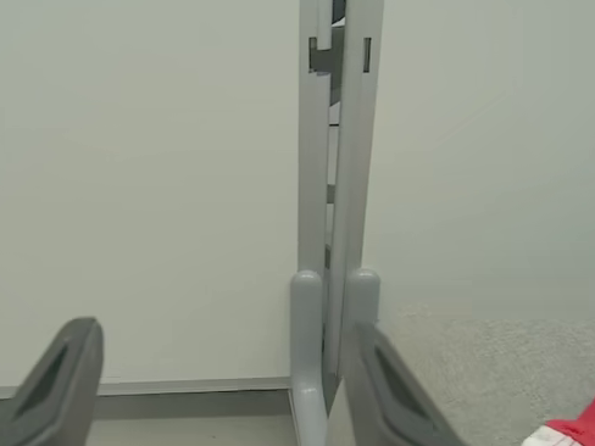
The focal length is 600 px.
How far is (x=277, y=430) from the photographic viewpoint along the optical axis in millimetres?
793

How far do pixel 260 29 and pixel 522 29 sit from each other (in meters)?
0.26

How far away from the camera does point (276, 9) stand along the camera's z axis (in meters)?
0.63

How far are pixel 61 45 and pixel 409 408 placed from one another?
61.9cm

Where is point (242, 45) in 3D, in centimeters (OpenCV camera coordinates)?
(-6.0, -18.1, 63.6)

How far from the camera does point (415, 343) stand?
0.42 metres

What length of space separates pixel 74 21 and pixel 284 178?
0.28 meters

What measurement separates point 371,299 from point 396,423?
66.4cm

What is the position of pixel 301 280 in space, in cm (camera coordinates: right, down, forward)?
(0.3, 7.1, 72.6)

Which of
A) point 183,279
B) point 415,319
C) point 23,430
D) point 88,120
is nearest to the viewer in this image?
point 23,430

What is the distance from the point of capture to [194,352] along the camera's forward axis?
0.76 metres

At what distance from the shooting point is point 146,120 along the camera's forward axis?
648mm

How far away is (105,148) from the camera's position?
2.137 feet

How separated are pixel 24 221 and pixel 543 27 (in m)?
0.59

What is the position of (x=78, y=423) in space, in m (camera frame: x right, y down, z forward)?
(-0.034, 0.031, 0.086)

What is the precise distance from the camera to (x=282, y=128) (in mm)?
672

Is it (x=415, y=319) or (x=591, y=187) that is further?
(x=591, y=187)

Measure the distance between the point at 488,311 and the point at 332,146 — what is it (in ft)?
1.02

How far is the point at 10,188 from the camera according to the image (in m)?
0.65

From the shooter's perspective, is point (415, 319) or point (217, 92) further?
point (217, 92)

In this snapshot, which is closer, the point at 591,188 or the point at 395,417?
the point at 395,417

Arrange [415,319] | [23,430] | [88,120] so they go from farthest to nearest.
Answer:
[88,120] > [415,319] > [23,430]

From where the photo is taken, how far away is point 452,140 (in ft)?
2.28
